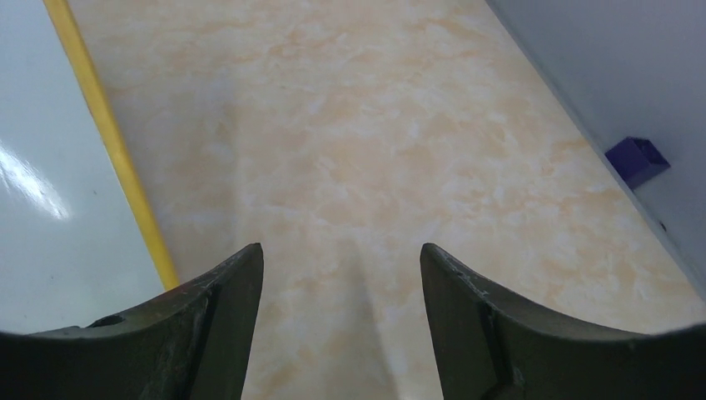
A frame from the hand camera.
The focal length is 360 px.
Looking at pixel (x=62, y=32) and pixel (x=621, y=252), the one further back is pixel (x=621, y=252).
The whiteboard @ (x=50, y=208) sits 134 mm from the camera.
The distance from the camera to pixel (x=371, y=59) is 336 mm.
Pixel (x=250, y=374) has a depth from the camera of 191 mm.
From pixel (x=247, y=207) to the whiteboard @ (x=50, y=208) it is 118 mm.
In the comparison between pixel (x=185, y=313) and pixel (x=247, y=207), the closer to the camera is pixel (x=185, y=313).
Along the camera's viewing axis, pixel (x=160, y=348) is 65 mm out.
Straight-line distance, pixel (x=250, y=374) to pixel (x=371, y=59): 277 mm.
